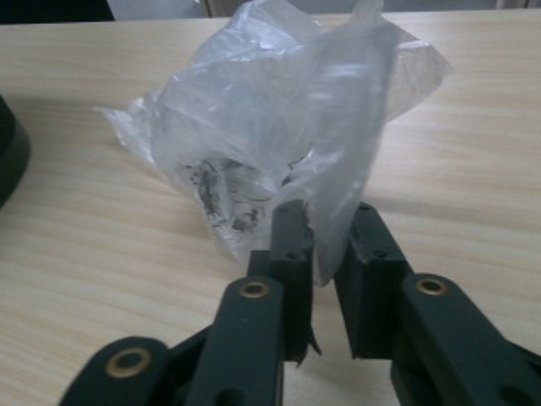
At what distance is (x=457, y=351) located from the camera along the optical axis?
0.053 metres

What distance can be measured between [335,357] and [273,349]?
0.270 feet

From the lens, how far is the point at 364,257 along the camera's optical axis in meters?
0.076

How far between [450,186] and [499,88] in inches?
3.51

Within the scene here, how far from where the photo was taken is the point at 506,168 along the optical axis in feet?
0.554

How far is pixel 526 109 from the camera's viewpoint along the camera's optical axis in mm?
194

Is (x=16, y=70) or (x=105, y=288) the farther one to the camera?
(x=16, y=70)

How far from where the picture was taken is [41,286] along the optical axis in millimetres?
171

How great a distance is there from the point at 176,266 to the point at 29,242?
0.086 metres

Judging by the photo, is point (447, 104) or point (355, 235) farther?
point (447, 104)

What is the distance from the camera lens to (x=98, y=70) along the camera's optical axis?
12.60 inches

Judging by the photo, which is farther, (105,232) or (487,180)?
(105,232)

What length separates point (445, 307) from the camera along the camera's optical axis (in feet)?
0.206

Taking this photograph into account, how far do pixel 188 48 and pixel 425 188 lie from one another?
24.4cm

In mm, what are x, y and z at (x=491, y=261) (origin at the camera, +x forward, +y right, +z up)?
(140, 87, -23)

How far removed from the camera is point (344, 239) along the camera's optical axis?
0.088 metres

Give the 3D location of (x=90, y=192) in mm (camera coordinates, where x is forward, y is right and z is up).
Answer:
(211, -101, 6)
